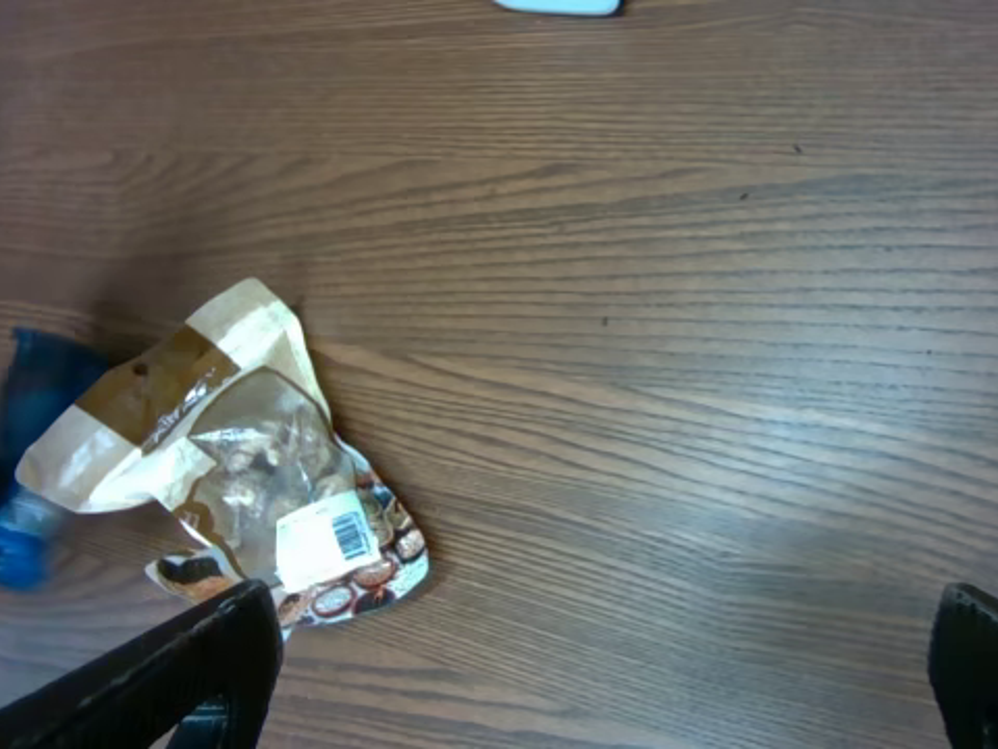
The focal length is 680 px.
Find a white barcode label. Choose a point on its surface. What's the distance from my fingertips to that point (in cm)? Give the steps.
Where the fingertips would meet: pixel (599, 619), depth ≈ 9.5 cm
White barcode label: pixel (323, 533), depth ≈ 35.0 cm
Ahead = object depth - fingertip depth = 35.0 - 9.5 = 25.5 cm
Right of the fingertips ≈ -14.4 cm
Down from the fingertips ≈ 5.0 cm
Total distance = √(ahead² + right² + down²) = √(25.5² + (-14.4)² + 5.0²) = 29.7 cm
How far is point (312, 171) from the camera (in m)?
0.440
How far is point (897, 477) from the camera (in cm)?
30.6
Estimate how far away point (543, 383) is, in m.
0.366
